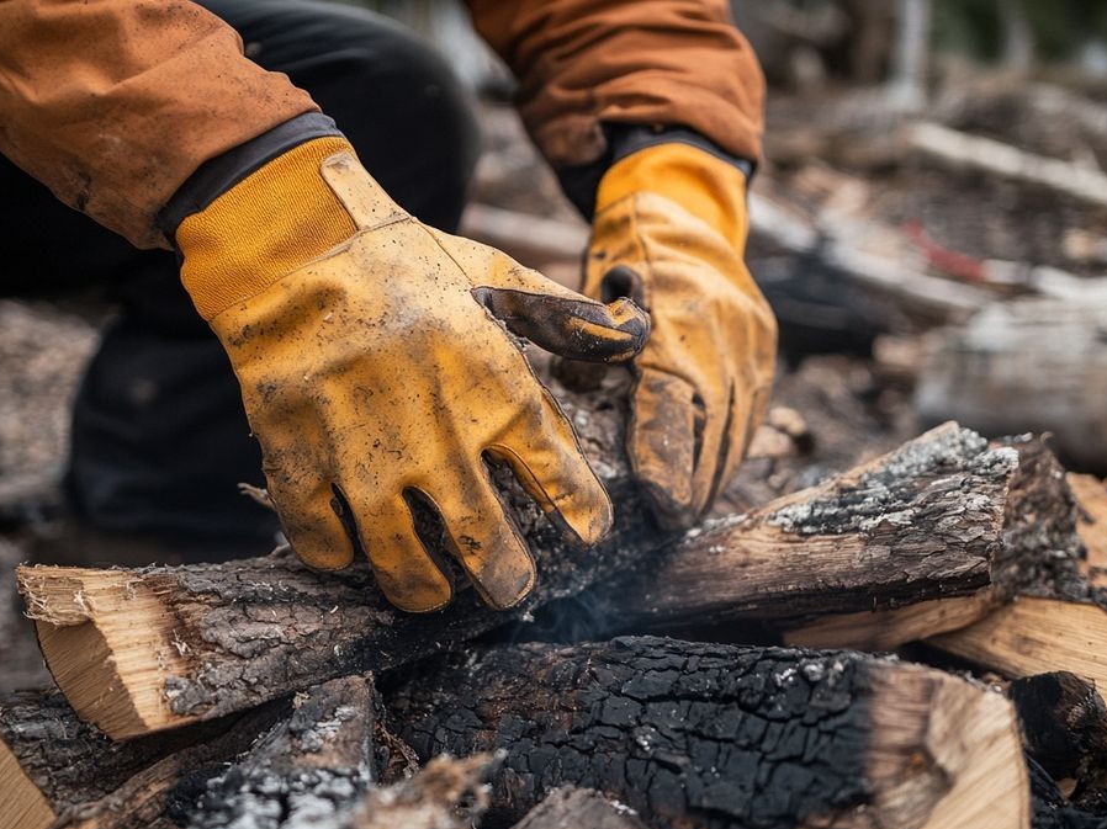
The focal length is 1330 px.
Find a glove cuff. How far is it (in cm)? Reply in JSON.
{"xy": [264, 228], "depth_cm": 61.8}
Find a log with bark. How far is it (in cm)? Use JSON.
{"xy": [353, 631], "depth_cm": 62.6}
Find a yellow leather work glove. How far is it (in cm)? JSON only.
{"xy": [392, 373], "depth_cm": 60.0}
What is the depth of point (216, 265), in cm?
62.0
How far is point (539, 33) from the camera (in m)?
0.88
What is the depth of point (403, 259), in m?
0.61
